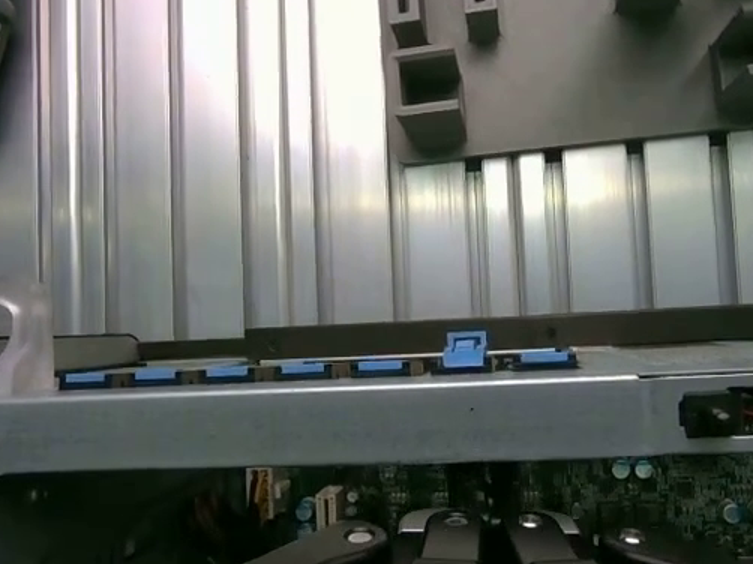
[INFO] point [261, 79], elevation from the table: 0.0 in
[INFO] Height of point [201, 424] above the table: 6.6 in
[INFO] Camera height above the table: 11.6 in
